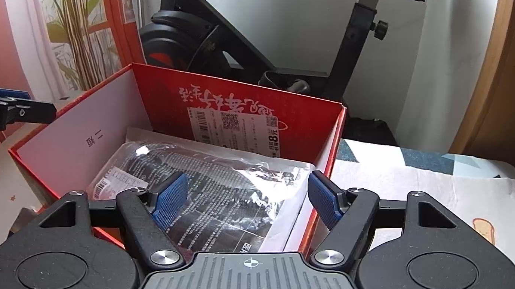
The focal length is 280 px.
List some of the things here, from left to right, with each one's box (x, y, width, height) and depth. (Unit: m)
1. red cardboard box: [10, 64, 335, 190]; 0.287 m
2. clear plastic package: [88, 128, 226, 130]; 0.251 m

